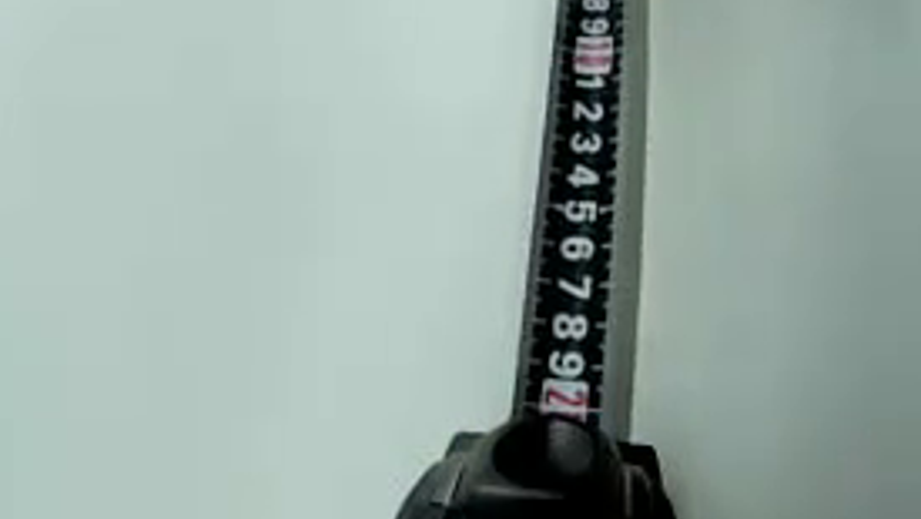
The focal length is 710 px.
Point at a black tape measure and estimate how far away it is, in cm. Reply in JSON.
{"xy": [584, 296], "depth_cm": 17.7}
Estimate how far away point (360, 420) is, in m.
0.17
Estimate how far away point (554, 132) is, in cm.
19.9
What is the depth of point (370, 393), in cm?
17.5
